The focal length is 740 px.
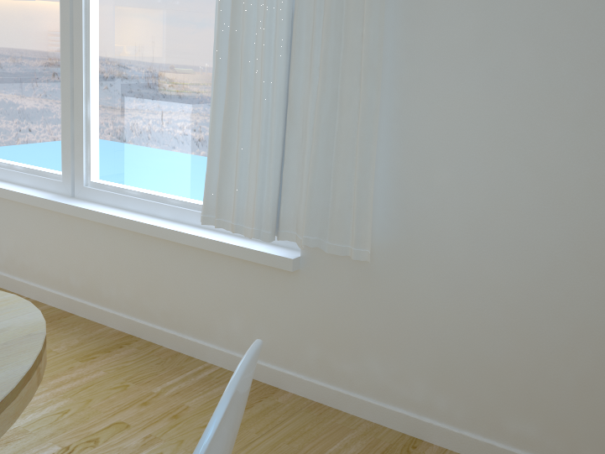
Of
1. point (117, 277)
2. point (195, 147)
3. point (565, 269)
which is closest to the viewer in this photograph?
point (565, 269)

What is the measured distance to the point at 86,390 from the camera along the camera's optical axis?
2.87 metres

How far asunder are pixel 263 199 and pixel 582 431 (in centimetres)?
129

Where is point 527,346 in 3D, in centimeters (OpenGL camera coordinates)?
(71, -37, -234)

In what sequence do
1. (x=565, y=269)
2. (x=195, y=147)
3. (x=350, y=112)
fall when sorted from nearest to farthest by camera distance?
(x=565, y=269)
(x=350, y=112)
(x=195, y=147)

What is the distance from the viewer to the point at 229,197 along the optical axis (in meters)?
2.78

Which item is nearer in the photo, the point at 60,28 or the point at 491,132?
the point at 491,132

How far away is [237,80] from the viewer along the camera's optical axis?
269 centimetres

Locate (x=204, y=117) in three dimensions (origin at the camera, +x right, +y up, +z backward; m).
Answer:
(-0.41, 0.45, -3.06)

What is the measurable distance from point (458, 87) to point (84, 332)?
204 cm

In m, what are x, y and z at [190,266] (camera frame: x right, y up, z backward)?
(-0.47, -0.16, -3.12)

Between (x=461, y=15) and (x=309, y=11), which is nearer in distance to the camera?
(x=461, y=15)

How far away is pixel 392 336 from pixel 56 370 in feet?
4.47

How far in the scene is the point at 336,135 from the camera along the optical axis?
251cm

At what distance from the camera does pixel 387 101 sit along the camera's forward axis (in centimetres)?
246

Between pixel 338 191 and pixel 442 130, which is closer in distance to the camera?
pixel 442 130

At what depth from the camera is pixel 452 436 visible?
254 centimetres

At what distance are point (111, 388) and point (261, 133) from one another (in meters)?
1.14

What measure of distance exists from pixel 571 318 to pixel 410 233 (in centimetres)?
58

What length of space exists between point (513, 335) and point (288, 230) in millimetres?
856

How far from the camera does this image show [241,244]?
2.90m

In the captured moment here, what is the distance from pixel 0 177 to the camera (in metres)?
3.88

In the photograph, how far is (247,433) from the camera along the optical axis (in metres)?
2.61
